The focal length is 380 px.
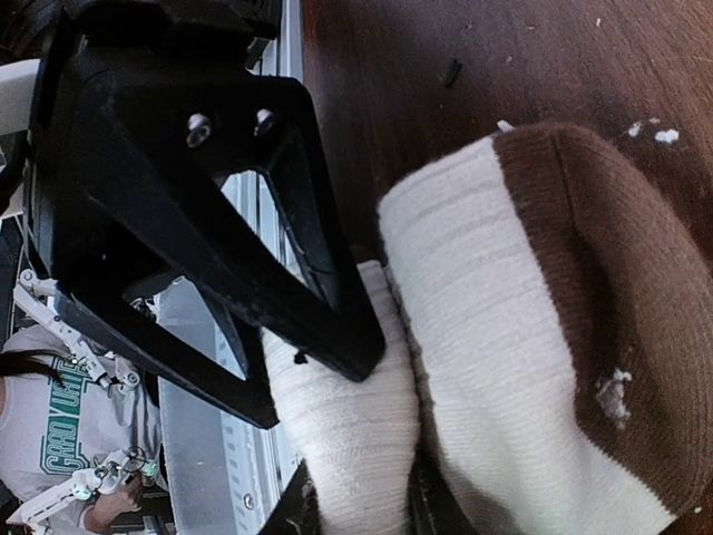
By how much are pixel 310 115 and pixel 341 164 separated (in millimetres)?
40

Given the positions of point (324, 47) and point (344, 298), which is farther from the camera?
point (324, 47)

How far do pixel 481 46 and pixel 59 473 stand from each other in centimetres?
117.0

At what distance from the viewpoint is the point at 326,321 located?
0.262 feet

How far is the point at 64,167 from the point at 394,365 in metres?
0.09

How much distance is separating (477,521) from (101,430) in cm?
106.3

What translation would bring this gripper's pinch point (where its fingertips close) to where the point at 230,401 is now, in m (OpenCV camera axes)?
(-0.041, -0.014, 0.011)

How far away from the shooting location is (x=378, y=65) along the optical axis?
4.92 inches

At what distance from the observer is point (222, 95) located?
0.246 feet

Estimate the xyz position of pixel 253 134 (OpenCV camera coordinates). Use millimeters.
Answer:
(-27, -33, 90)

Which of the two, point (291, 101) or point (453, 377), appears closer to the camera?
point (453, 377)

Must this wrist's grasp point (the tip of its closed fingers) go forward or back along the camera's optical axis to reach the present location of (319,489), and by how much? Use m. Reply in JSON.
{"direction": "back", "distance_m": 0.022}

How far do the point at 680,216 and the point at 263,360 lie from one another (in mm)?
118

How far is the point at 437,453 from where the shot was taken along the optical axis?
7.7cm

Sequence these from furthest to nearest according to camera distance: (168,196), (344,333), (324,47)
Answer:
(324,47) > (344,333) > (168,196)

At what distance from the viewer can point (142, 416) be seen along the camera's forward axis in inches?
31.77

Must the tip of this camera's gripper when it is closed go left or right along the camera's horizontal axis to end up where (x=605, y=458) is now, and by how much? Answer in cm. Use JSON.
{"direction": "right", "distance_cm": 4.3}

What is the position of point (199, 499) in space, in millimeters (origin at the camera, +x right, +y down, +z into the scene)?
(-164, 238, 309)

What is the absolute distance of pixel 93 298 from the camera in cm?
9.2

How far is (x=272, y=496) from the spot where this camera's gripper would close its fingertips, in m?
0.11

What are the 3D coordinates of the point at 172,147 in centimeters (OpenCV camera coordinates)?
(-3.5, -2.1, 6.2)

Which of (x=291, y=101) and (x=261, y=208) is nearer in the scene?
(x=291, y=101)

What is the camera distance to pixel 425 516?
64 millimetres

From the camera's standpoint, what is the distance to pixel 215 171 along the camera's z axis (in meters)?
0.09

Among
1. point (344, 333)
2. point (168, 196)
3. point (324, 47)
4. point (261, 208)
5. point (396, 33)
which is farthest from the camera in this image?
point (261, 208)

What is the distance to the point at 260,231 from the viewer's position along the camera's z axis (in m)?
0.20
